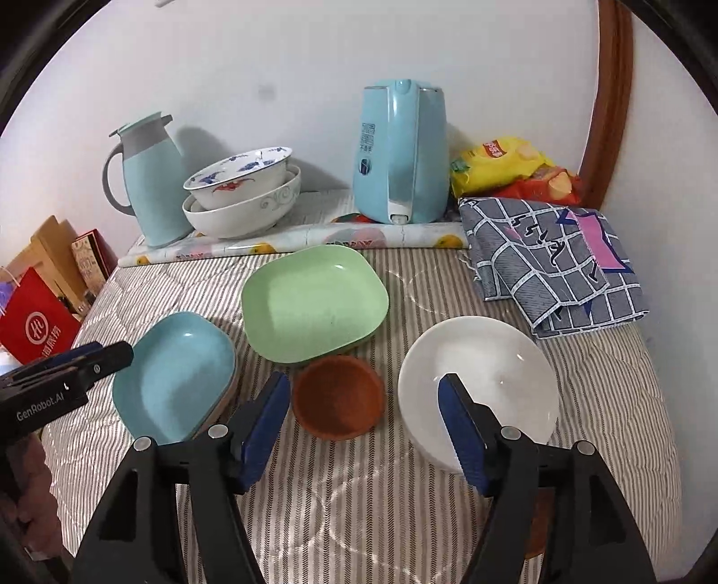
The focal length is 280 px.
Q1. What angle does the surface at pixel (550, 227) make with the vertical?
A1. 47 degrees

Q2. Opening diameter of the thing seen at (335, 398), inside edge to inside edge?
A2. 6.2cm

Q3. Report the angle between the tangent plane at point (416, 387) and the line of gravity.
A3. 39 degrees

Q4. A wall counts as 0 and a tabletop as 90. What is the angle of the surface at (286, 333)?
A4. 88 degrees

